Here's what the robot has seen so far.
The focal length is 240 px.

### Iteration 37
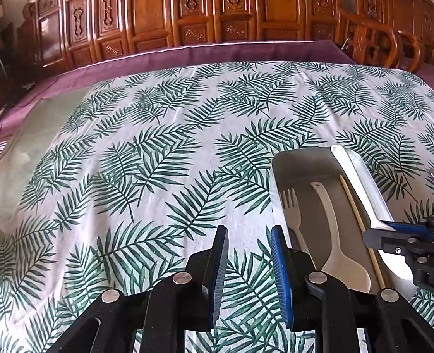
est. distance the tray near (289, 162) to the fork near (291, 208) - 5.9 centimetres

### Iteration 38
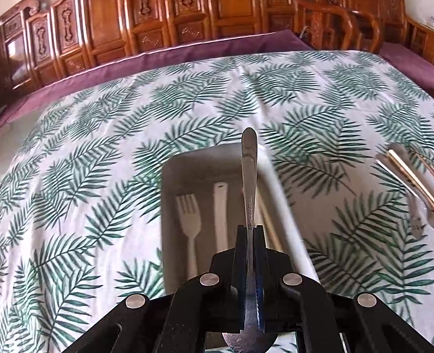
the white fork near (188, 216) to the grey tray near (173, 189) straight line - 3.6 centimetres
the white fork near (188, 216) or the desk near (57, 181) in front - The white fork
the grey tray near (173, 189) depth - 27.9 centimetres
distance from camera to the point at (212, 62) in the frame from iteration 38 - 59.2 centimetres
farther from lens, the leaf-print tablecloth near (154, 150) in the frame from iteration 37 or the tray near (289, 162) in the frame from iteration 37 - The leaf-print tablecloth
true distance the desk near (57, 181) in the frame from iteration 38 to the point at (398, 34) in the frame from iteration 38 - 186.0 centimetres
